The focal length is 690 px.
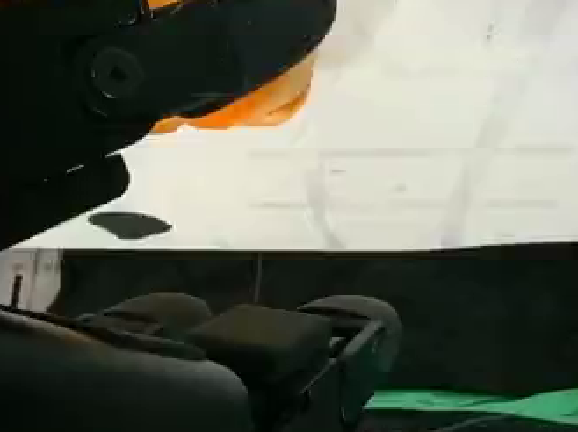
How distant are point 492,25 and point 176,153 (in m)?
0.184

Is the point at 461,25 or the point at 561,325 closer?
the point at 461,25

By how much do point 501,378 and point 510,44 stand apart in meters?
0.647

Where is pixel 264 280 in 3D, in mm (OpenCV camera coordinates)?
(-31, 78, 842)

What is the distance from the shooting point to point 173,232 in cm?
52.3

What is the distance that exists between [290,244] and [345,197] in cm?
13.1

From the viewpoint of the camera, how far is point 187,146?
1.164 ft

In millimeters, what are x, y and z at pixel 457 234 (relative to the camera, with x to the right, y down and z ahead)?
(120, 13, 499)

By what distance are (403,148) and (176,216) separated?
0.193 metres

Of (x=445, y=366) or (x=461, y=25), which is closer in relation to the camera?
(x=461, y=25)

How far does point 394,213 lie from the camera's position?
0.456 metres

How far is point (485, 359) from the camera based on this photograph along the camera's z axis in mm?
831

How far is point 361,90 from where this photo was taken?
0.947 ft

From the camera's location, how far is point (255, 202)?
44.4 centimetres

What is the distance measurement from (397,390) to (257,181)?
1.679 ft

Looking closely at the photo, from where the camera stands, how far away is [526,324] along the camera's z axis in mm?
835

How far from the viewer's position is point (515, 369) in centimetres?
82.1

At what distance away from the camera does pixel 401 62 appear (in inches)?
10.45

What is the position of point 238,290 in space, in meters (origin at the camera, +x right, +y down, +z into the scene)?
(-0.062, 0.090, 0.826)

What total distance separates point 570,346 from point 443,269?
170mm
